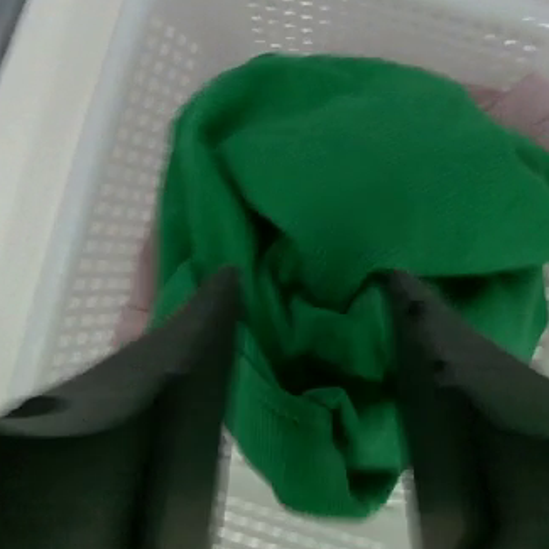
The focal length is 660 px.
[request] how far do the fingers have to go forward to get to the white basket at [122, 144]
[reply] ~167 millimetres
[request] Right or left: which way to slide the gripper toward the white basket at [122, 144]?
[reply] left
